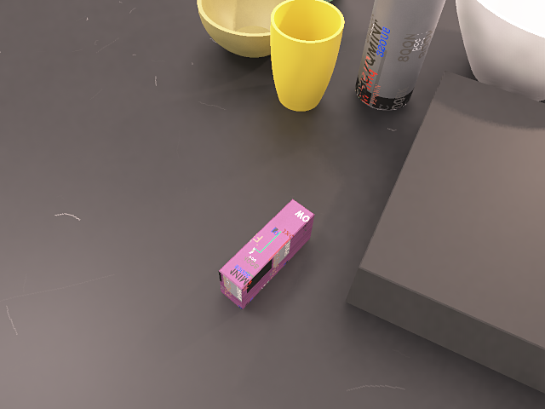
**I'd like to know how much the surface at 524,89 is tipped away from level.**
Approx. 60°.

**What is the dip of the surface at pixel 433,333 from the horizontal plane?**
Approx. 90°.

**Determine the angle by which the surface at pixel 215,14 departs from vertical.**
Approx. 34°.

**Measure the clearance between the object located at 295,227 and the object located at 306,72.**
Approx. 11.5 centimetres.

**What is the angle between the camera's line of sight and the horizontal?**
Approx. 56°.

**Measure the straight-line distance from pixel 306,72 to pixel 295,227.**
Approx. 14.0 centimetres.

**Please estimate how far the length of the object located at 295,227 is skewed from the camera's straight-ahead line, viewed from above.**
Approx. 38°.

